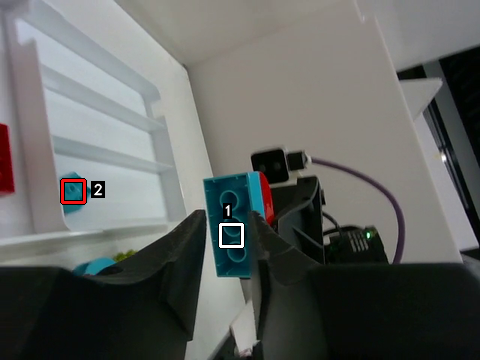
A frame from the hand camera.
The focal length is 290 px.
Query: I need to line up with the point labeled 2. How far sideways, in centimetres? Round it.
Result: Left by 17 centimeters.
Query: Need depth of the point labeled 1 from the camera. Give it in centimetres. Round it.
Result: ~18 centimeters.
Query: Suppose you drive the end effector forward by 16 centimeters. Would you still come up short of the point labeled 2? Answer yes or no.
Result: No.
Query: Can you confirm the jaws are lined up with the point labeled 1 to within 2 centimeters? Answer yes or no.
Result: No.
